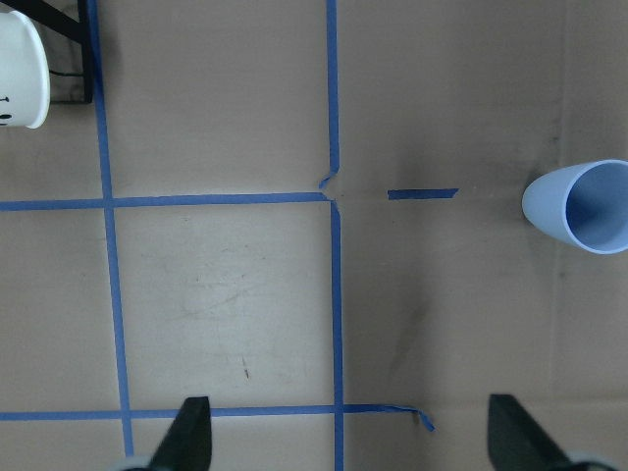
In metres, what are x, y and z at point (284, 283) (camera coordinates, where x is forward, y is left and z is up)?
(0.492, 0.037, -0.052)

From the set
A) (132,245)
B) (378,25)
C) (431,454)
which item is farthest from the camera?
(431,454)

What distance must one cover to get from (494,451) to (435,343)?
0.37m

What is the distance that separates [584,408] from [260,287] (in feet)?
1.28

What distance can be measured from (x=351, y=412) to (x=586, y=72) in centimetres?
44.0

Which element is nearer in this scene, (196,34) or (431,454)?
(196,34)

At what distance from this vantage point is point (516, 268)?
1.611ft

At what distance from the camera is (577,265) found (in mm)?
491

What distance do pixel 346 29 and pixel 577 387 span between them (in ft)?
1.52

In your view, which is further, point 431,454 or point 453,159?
point 431,454

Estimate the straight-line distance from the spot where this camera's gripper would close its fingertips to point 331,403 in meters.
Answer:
0.38

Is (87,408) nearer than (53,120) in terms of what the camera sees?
No

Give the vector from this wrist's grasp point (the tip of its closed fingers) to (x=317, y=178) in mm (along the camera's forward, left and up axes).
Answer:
(317, 13, 118)

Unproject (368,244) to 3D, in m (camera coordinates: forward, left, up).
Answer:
(0.487, -0.054, -0.011)

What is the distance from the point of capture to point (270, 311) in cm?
49.6

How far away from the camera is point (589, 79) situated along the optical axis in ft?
1.52

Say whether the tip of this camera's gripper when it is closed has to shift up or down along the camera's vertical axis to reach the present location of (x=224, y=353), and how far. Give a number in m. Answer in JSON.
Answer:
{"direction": "down", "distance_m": 0.073}

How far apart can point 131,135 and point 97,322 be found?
20.6 cm

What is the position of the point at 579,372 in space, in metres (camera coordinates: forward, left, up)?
(0.507, -0.293, -0.154)

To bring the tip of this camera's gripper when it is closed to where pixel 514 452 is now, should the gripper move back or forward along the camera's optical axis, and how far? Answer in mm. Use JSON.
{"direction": "back", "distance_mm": 34}

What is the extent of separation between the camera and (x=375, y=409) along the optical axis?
51.2 centimetres

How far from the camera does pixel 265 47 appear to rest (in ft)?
1.50

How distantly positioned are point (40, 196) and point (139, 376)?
22.1 centimetres

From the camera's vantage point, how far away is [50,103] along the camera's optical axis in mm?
462

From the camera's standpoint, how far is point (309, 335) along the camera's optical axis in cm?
50.0

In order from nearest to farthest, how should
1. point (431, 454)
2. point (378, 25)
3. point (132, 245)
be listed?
point (378, 25)
point (132, 245)
point (431, 454)

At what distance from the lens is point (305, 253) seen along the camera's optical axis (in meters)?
0.49
